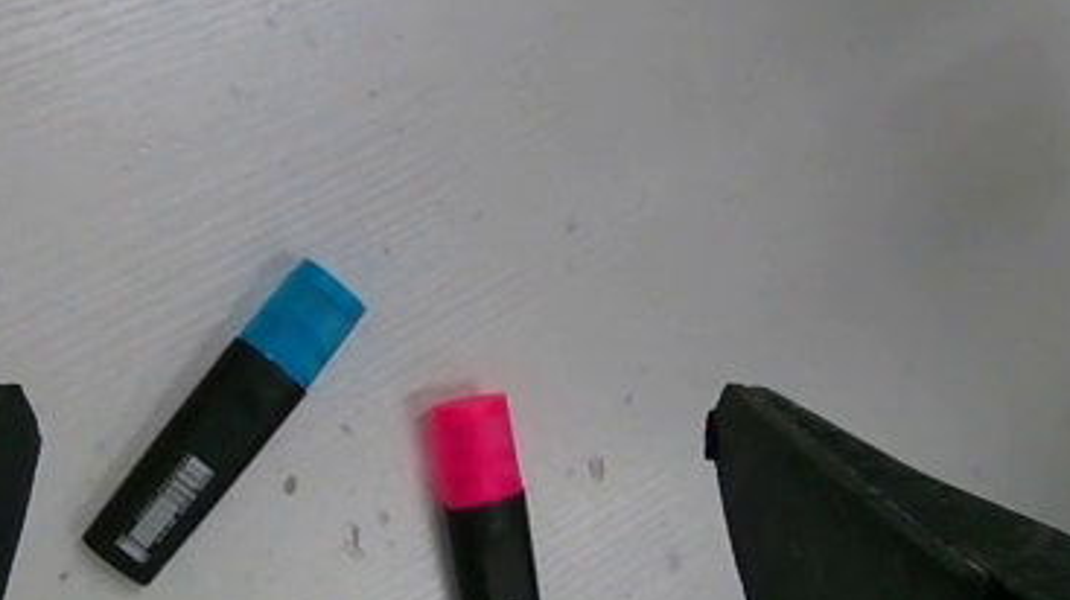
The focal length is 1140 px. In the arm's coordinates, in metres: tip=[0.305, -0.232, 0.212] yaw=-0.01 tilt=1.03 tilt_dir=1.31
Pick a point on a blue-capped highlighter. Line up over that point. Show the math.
Blue-capped highlighter: at (295, 333)
Spot straight below the gripper: (143, 400)
Gap right in the picture ~ 0.042 m
Gap up in the picture ~ 0.018 m
Picture right, in the arm's axes = (cos(yaw), sin(yaw)) = (cos(-0.01), sin(-0.01)) = (1.000, -0.010)
Picture up, in the arm's axes = (-sin(yaw), cos(yaw)) = (0.010, 1.000)
Move = gap right * picture right + gap up * picture up = 0.042 * (1.000, -0.010) + 0.018 * (0.010, 1.000) = (0.042, 0.018) m
New position = tip + move = (0.305, -0.232) + (0.042, 0.018) = (0.347, -0.214) m
Length of the move = sqrt(0.042**2 + 0.018**2) = 0.046 m
Already lined up (within 0.02 m)? 0.046 >= 0.02, so no
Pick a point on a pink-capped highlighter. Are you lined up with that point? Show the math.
Pink-capped highlighter: at (470, 429)
Spot straight below the gripper: (143, 400)
Gap right in the picture ~ 0.100 m
Gap up in the picture ~ -0.011 m
Picture right, in the arm's axes = (cos(yaw), sin(yaw)) = (cos(-0.01), sin(-0.01)) = (1.000, -0.010)
Picture up, in the arm's axes = (-sin(yaw), cos(yaw)) = (0.010, 1.000)
Move = gap right * picture right + gap up * picture up = 0.100 * (1.000, -0.010) + (-0.011) * (0.010, 1.000) = (0.100, -0.012) m
New position = tip + move = (0.305, -0.232) + (0.100, -0.012) = (0.405, -0.244) m
Length of the move = sqrt(0.100**2 + (-0.012)**2) = 0.101 m
Lined up (within 0.02 m)? 0.101 >= 0.02, so no
